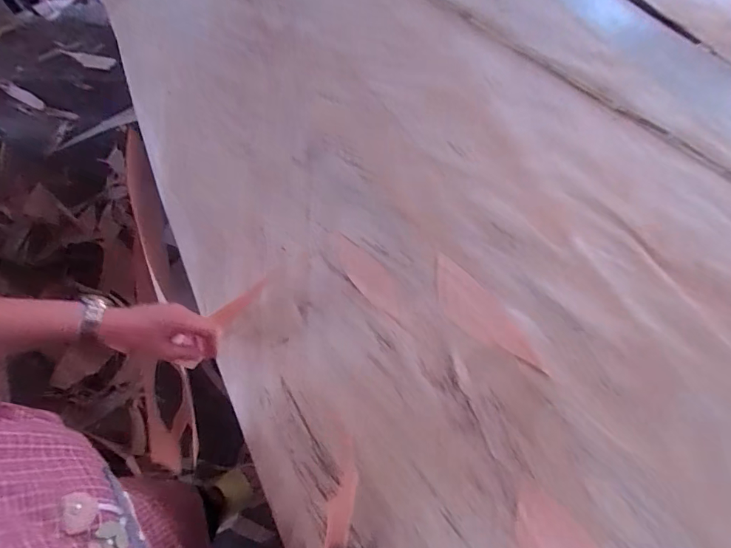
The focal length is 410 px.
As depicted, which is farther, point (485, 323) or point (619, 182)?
point (619, 182)

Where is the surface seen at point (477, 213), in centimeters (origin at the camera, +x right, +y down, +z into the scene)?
(19.6, -10.7, 72.2)

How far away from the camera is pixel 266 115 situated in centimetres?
85.0

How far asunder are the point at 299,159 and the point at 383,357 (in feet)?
1.33

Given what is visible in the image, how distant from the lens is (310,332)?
2.094 feet

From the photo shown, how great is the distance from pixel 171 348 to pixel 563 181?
0.71m

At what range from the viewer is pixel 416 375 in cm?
59.9

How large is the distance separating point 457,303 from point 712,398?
38.5 centimetres

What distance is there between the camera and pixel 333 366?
610mm

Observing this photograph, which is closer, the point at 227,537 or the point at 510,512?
the point at 510,512

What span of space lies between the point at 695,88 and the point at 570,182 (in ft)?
1.58

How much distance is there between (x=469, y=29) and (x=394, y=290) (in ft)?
2.31

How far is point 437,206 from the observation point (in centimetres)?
73.2

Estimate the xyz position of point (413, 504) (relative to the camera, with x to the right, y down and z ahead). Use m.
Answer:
(0.061, 0.292, 0.521)

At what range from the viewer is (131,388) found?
49.37 inches

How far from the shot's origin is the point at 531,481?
53.5 centimetres

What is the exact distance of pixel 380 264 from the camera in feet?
2.21

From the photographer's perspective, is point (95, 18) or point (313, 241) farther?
point (95, 18)

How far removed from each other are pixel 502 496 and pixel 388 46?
37.82 inches

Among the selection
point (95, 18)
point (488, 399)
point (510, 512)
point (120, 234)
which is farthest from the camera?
point (95, 18)

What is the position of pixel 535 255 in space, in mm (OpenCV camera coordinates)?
(283, -31, 684)

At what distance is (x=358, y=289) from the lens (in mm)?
661

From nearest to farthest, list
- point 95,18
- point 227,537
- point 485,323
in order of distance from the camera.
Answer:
point 485,323, point 227,537, point 95,18
